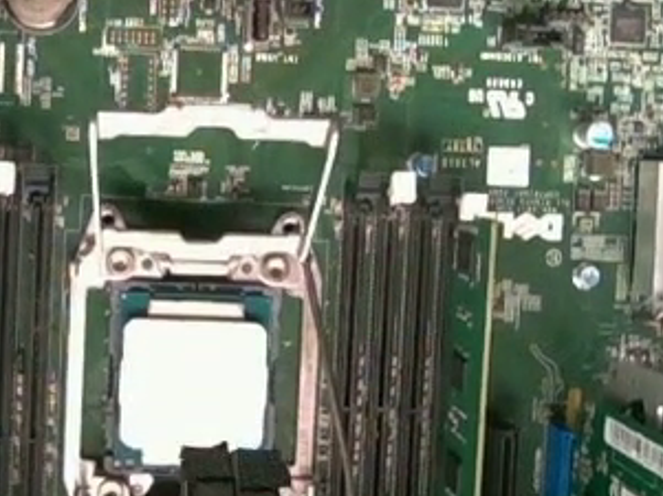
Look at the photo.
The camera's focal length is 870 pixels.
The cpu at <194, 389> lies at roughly 264mm from the camera.
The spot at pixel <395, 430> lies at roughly 285mm from the camera.
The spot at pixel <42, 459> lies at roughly 265mm from the camera.
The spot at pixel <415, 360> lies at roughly 282mm from the camera.
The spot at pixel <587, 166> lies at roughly 288mm from the camera.
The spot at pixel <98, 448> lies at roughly 268mm from the camera.
